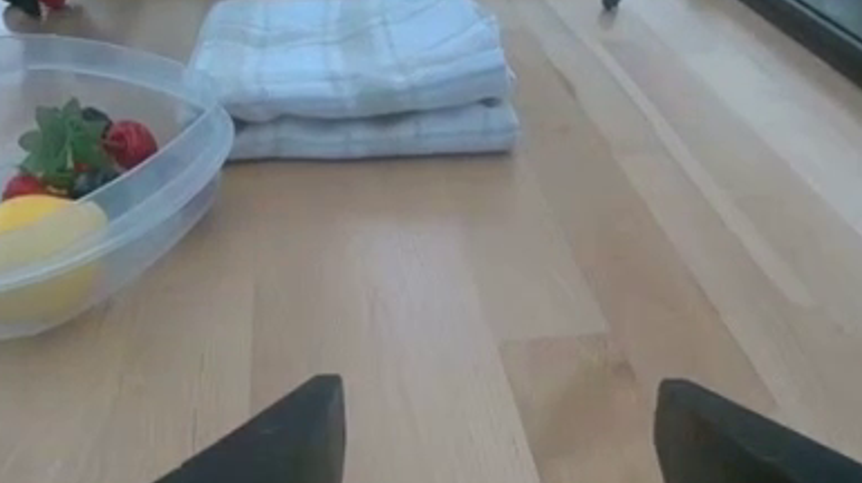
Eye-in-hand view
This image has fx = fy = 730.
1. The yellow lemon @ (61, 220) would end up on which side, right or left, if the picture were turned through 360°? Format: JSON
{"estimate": "left"}
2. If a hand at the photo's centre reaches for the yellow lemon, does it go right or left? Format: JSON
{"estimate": "left"}
